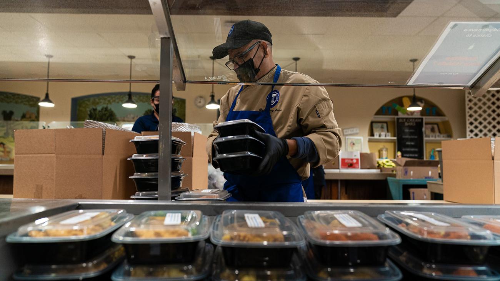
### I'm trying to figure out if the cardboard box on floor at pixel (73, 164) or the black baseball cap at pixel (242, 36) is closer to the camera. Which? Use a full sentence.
Of the cardboard box on floor at pixel (73, 164) and the black baseball cap at pixel (242, 36), the lower depth value goes to the black baseball cap.

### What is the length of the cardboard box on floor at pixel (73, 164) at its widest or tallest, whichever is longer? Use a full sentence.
End to end, the cardboard box on floor at pixel (73, 164) spans about 0.49 metres.

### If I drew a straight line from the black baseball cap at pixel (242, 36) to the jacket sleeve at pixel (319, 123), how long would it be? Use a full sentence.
The vector from the black baseball cap at pixel (242, 36) to the jacket sleeve at pixel (319, 123) has a length of 0.44 metres.

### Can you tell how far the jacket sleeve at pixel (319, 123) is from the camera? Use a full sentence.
The depth of the jacket sleeve at pixel (319, 123) is 1.48 metres.

